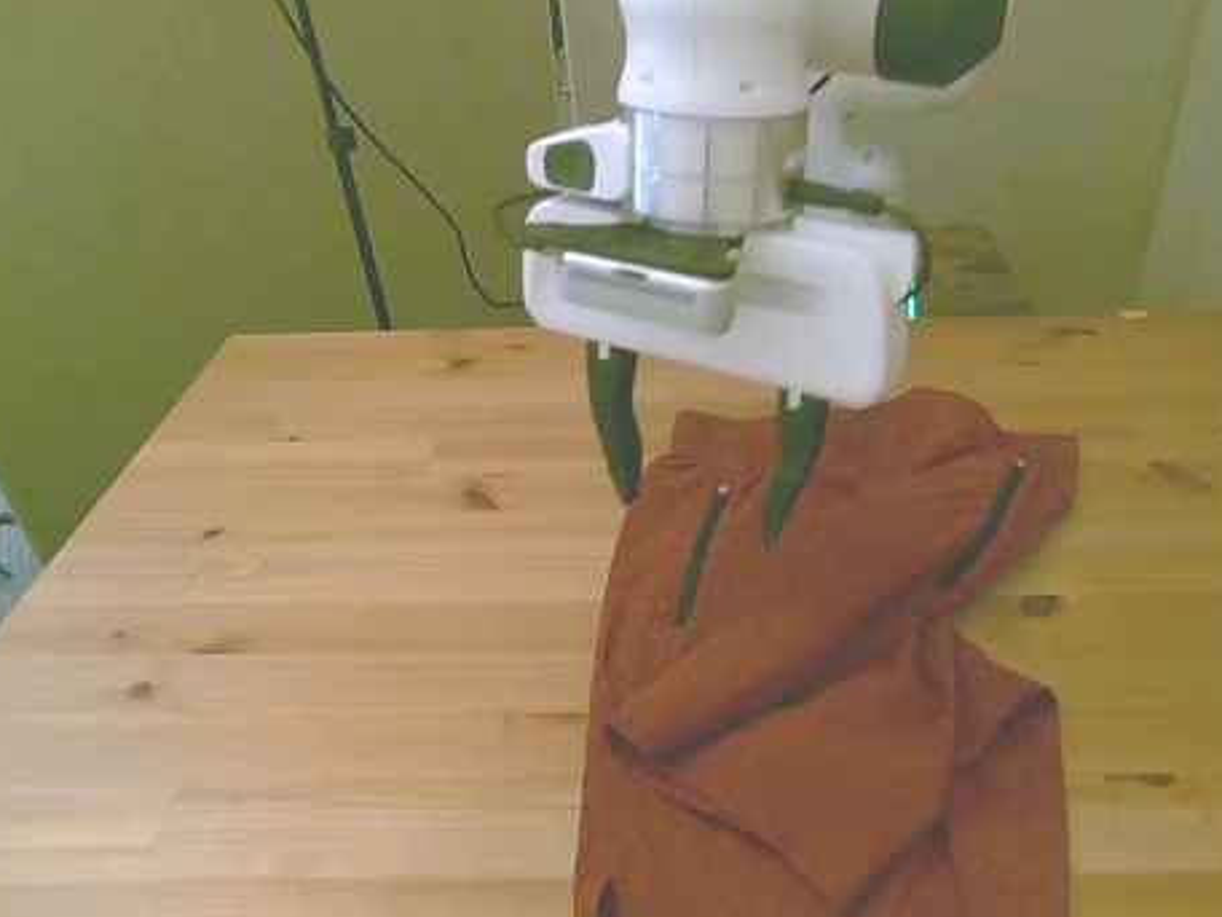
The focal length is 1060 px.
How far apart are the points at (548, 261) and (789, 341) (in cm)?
13.6
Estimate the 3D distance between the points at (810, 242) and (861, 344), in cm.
5.2
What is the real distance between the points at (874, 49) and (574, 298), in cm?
19.4
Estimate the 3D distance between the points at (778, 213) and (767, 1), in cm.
9.2
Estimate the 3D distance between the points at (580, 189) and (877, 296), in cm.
15.0
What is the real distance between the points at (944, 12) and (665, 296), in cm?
18.5
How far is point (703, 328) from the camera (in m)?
0.519
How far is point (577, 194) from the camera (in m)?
0.512
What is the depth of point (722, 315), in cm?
51.2
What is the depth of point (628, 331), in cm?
54.3
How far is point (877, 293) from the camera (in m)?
0.471
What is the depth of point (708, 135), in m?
0.454
